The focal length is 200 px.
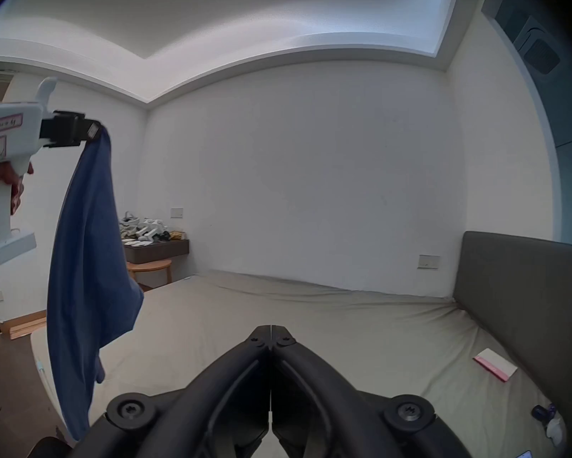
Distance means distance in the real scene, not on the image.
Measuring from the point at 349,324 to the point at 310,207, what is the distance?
0.842m

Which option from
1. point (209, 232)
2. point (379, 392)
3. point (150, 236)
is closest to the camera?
point (379, 392)

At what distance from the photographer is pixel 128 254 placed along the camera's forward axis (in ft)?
4.052

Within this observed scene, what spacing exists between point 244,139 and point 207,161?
0.399 meters

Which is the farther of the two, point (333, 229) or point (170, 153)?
point (170, 153)

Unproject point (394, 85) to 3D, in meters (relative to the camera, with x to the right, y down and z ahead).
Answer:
(0.879, -1.151, 1.205)

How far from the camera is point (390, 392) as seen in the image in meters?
0.423

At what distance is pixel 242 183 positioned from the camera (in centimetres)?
158.9

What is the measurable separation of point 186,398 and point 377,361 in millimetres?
780

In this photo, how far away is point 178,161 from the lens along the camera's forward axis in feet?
5.845

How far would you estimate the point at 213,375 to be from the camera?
59 mm

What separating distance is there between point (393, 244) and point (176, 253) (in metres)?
1.757

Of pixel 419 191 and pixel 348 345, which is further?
pixel 419 191

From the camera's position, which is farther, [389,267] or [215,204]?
[215,204]

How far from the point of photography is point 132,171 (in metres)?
1.891

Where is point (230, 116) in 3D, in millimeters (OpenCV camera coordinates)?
(-476, -1021, 1603)

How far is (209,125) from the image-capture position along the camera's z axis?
166.9cm

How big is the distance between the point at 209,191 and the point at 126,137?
1.411 metres

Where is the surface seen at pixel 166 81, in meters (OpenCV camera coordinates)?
(-1.296, -1.704, 1.617)

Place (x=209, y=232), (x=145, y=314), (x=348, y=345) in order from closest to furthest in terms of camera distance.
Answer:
1. (x=348, y=345)
2. (x=145, y=314)
3. (x=209, y=232)

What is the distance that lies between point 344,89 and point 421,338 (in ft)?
5.589

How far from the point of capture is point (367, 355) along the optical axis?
0.625 m

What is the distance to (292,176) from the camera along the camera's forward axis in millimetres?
1473
